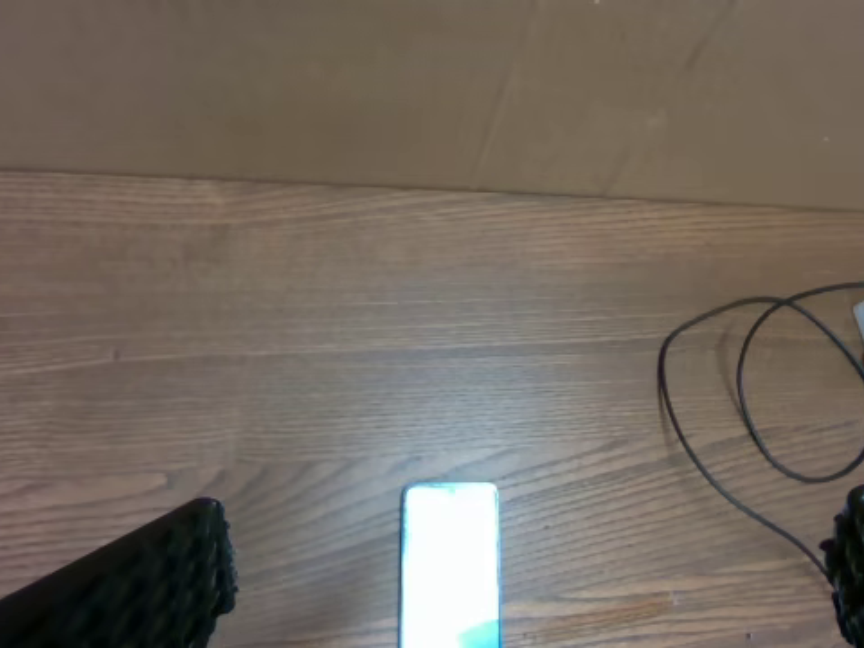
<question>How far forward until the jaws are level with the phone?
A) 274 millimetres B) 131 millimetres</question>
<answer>A)</answer>
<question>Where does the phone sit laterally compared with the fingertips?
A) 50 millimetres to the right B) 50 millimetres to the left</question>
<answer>B)</answer>
